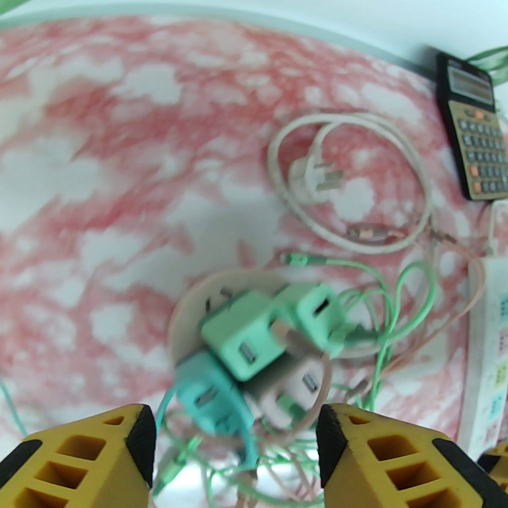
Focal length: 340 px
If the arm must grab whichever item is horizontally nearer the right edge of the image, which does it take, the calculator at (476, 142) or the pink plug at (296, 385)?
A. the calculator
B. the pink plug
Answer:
A
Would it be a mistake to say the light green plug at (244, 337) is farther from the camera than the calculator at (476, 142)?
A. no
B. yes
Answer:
B
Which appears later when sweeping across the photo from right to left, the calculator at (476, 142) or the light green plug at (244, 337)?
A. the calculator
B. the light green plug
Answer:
B
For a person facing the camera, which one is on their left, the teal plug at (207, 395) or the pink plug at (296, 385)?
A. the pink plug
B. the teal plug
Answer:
A
